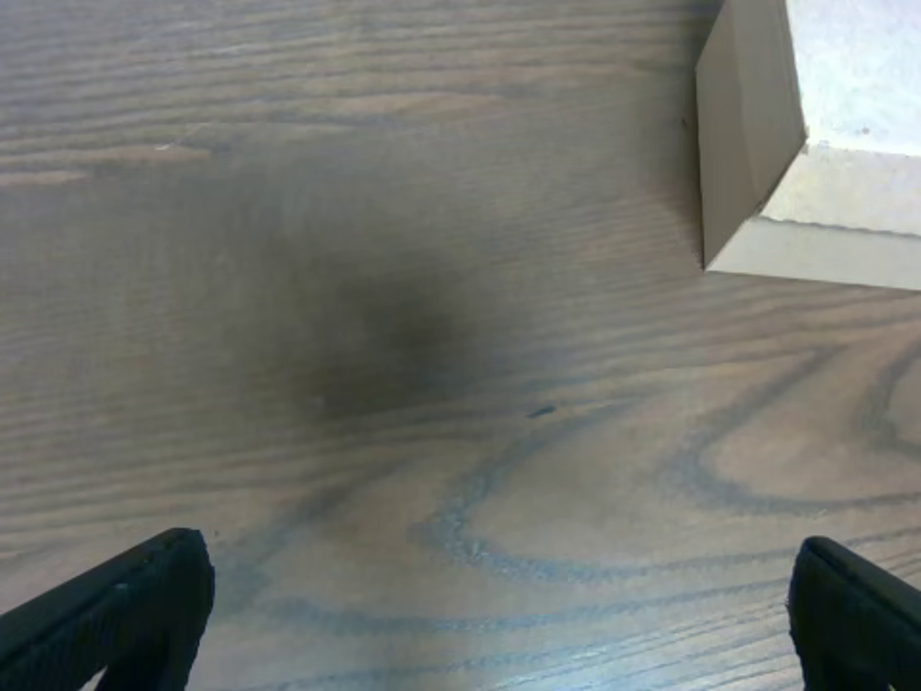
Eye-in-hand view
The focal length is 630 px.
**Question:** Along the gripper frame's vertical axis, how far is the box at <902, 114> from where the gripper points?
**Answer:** Up by 0.050 meters.

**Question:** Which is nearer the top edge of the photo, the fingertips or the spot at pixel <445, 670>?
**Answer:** The fingertips.

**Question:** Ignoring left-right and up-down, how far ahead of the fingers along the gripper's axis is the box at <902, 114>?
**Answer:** Approx. 0.164 meters.

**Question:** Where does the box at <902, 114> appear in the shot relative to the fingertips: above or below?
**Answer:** Above.

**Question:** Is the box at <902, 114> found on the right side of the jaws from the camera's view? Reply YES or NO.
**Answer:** YES.

